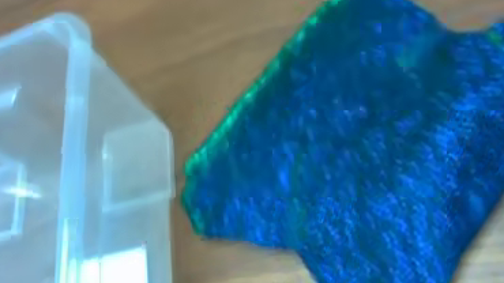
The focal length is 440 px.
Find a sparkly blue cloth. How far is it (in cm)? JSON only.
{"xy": [352, 168], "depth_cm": 29.0}
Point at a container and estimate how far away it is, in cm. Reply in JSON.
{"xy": [4, 153], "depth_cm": 39.8}
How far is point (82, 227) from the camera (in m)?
0.234
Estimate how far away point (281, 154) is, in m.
0.311
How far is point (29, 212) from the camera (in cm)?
42.6
